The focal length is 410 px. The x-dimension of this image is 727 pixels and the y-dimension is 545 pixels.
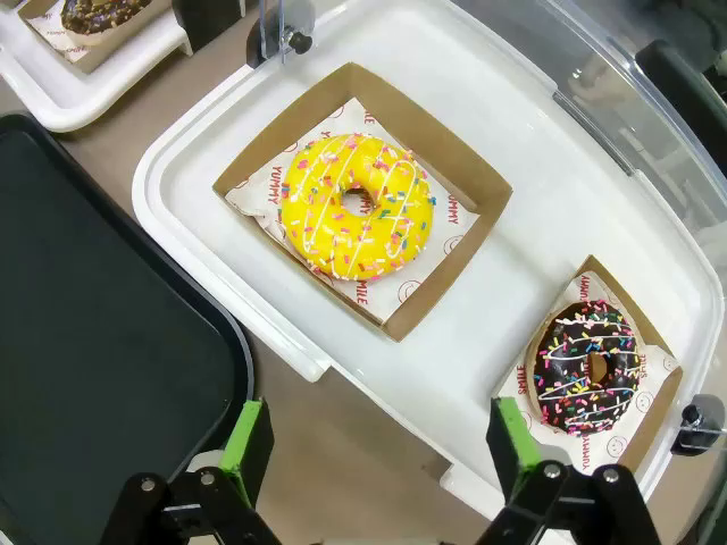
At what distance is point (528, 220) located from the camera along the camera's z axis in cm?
28.5

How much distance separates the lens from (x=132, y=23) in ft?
0.80

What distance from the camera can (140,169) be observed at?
0.23 m

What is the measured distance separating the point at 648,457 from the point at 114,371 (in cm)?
38.7

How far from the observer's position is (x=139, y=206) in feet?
0.74

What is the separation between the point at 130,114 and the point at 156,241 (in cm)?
11.9

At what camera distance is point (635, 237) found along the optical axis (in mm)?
302

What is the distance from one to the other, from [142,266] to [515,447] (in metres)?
0.24

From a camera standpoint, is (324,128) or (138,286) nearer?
(138,286)

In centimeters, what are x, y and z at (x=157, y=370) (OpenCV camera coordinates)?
(-13.1, 5.7, 23.3)

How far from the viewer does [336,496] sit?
23.7 cm

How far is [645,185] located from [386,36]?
0.26 m

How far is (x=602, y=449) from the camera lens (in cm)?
25.7

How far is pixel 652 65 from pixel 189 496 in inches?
7.27

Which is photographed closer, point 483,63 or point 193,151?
point 193,151

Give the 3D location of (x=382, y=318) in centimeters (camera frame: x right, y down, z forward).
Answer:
(1.1, 2.3, 25.2)

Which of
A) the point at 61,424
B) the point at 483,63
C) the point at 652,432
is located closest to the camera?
the point at 61,424

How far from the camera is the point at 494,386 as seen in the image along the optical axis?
0.26 metres

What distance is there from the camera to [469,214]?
0.897ft

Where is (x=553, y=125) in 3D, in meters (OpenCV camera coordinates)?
(0.162, -0.133, 0.308)

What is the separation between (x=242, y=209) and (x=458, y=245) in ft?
0.45

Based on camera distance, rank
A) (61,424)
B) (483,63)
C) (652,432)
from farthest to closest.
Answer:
1. (483,63)
2. (652,432)
3. (61,424)

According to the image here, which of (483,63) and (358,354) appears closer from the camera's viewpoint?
(358,354)
